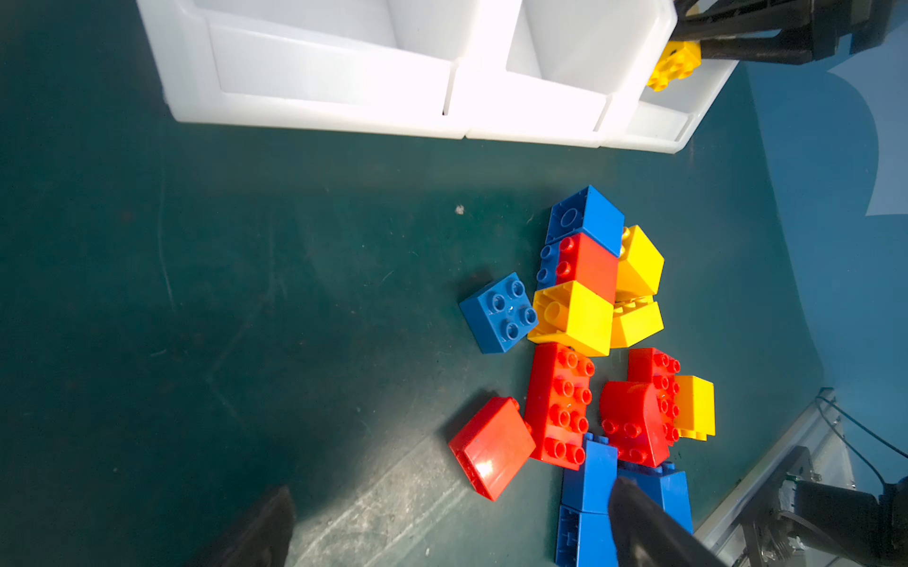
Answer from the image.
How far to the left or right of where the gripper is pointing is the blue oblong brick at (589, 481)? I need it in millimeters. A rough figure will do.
right: 88 mm

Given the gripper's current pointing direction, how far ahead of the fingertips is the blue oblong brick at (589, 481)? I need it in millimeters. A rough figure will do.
~66 mm

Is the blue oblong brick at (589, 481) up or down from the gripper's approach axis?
down

